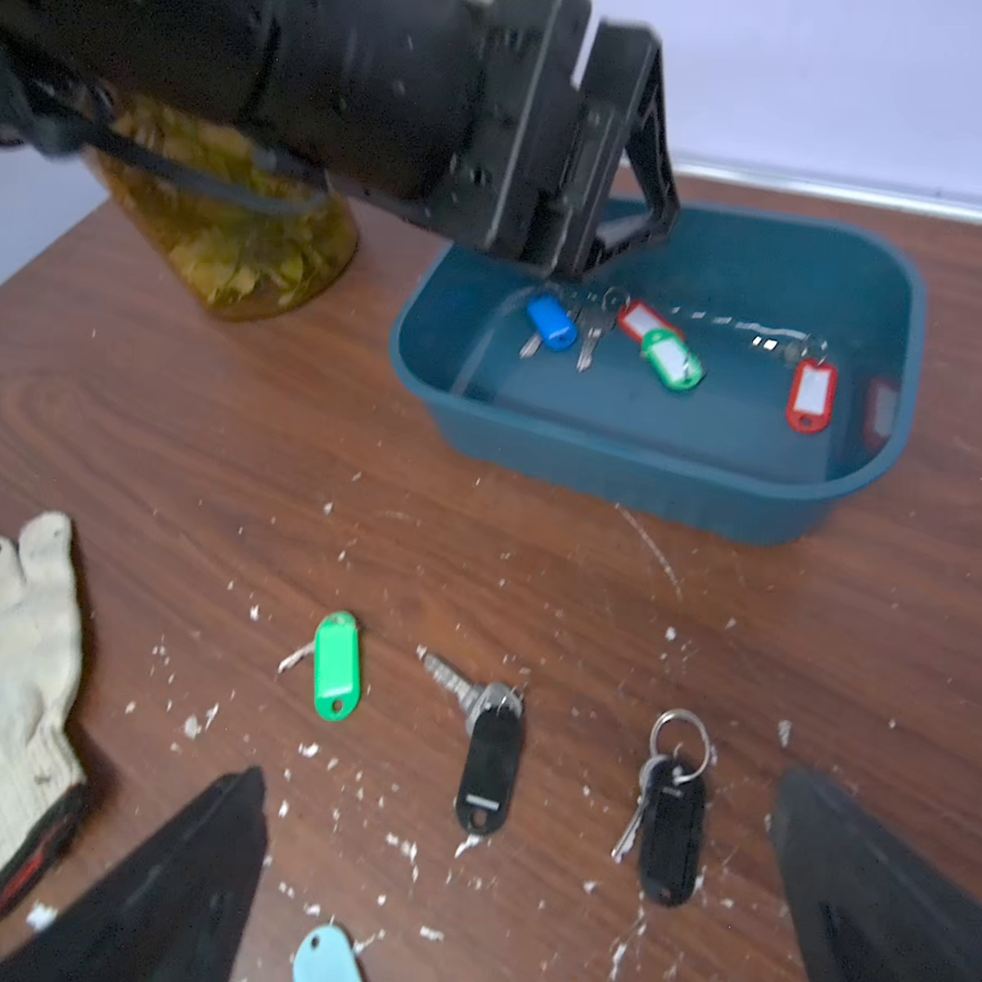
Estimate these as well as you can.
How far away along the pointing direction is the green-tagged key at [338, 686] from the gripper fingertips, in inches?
5.5 in in the pointing direction.
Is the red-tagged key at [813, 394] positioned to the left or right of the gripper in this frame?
Easy: right.
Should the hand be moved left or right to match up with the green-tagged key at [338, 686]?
Left.
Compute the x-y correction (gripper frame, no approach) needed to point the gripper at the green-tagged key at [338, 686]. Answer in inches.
The gripper should go 3.1 in left and 4.5 in down.
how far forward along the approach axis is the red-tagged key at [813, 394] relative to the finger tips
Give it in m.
0.239 m in the pointing direction.
